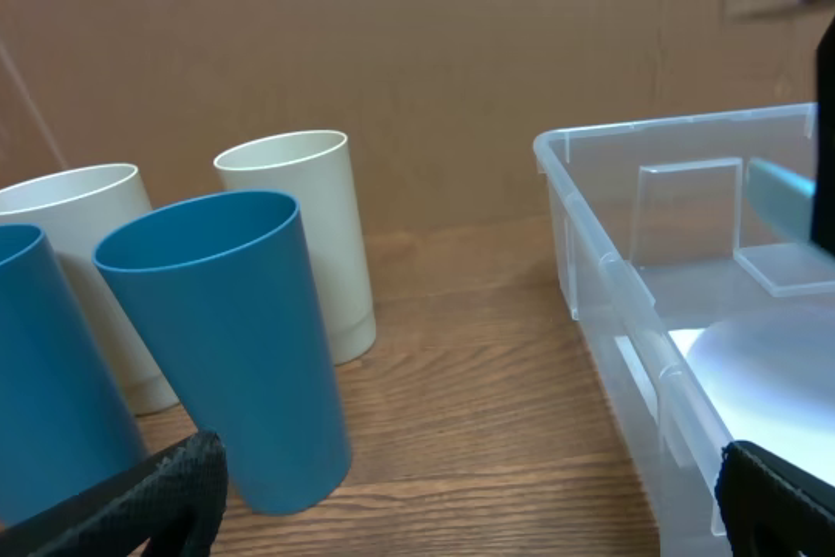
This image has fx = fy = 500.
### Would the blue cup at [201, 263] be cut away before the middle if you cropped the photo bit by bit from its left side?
yes

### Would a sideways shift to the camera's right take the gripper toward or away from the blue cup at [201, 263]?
away from

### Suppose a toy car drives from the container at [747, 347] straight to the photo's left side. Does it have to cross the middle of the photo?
yes

